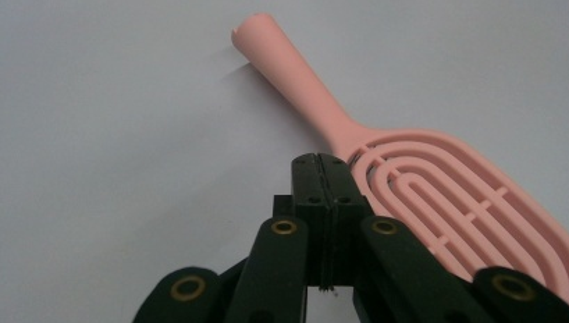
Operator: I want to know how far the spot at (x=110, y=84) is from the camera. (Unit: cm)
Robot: 20.1 cm, roughly.
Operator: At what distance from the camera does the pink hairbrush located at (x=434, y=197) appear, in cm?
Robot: Approximately 13.0 cm.
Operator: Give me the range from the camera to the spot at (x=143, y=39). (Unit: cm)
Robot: The spot at (x=143, y=39) sits about 22.5 cm away.
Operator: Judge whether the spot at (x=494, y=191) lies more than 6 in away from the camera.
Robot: Nope
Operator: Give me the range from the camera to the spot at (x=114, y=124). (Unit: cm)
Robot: The depth is 18.4 cm.
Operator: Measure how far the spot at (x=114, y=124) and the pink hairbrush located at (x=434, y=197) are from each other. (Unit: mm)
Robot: Roughly 182 mm in a straight line.
